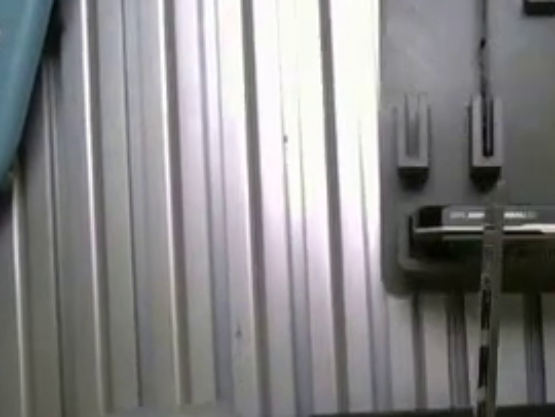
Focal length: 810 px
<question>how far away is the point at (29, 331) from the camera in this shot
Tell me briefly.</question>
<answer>Estimated at 43.4 cm.</answer>
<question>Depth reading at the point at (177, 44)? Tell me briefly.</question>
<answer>Looks like 44.5 cm.</answer>
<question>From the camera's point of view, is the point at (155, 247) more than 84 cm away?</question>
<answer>No</answer>
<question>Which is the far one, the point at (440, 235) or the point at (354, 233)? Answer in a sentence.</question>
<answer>The point at (354, 233) is further away.</answer>
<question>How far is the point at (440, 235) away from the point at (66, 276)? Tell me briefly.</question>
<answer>Roughly 20.2 cm in a straight line.</answer>
